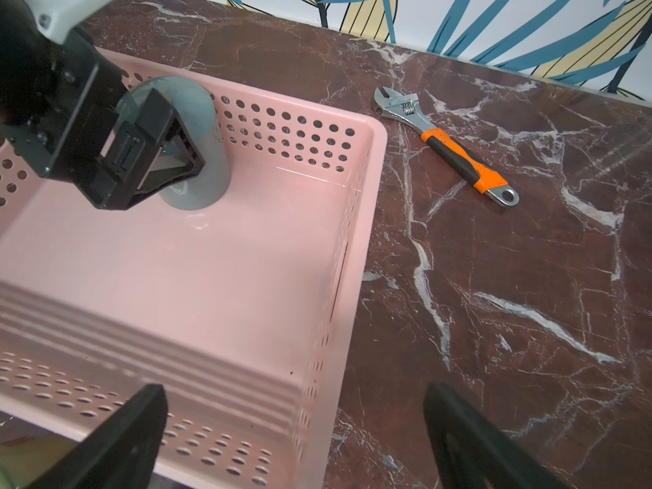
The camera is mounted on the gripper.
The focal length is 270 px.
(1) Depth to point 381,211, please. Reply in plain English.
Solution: Approximately 0.304 metres.
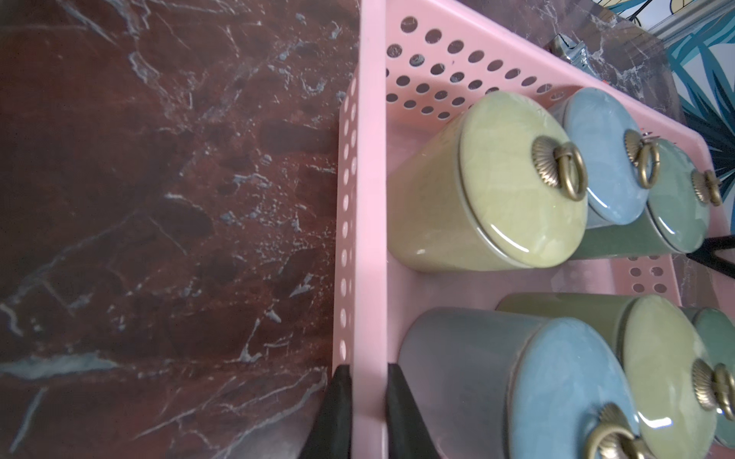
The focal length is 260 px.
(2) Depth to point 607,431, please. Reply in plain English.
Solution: Approximately 0.091 metres.
